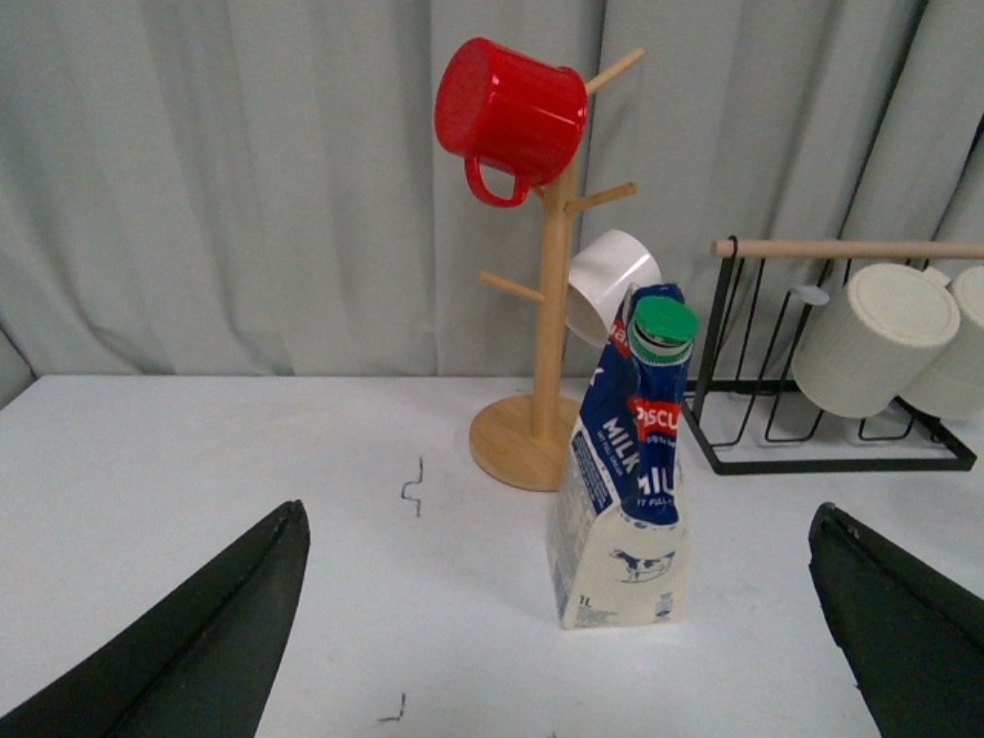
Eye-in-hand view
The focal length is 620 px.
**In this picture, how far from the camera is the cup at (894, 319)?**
Approximately 413 millimeters.

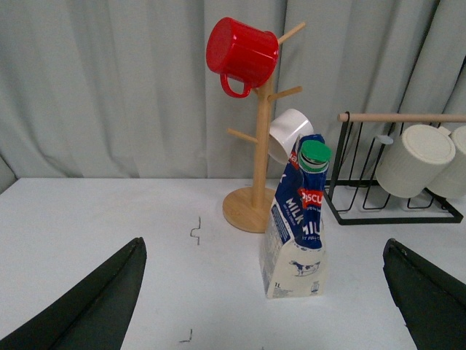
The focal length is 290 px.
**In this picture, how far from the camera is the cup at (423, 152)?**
Approximately 410 millimeters.

